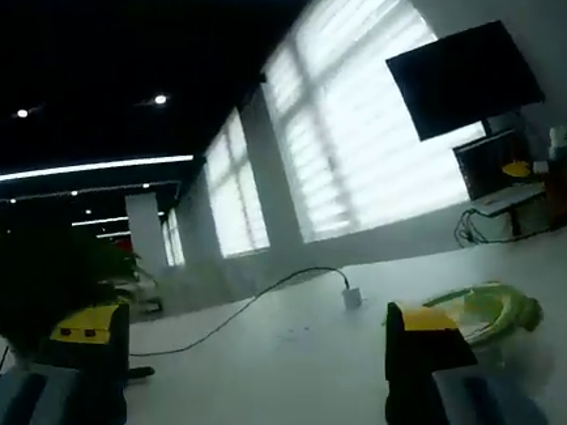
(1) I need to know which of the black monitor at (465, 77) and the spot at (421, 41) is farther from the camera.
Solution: spot at (421, 41)
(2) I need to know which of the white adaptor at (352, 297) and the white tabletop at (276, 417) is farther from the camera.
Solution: white adaptor
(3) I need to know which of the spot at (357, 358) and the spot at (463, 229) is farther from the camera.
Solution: spot at (463, 229)
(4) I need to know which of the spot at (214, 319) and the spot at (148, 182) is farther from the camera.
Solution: spot at (148, 182)
